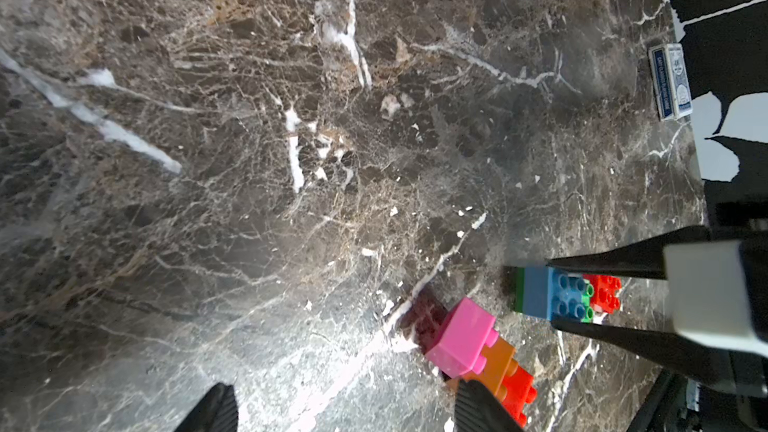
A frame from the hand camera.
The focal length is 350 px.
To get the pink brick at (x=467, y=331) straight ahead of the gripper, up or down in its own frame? Down.
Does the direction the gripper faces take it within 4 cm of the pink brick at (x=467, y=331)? No.
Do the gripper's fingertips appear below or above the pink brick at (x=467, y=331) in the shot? Below.
